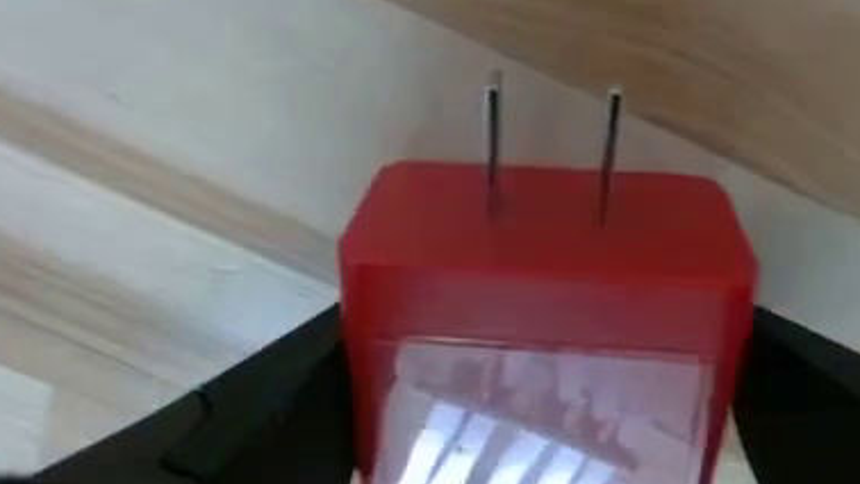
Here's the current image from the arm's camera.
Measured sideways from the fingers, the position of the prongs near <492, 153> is 1 cm left.
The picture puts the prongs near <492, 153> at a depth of 9 cm.
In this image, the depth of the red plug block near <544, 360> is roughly 8 cm.
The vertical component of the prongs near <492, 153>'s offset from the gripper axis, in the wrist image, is 3 cm up.
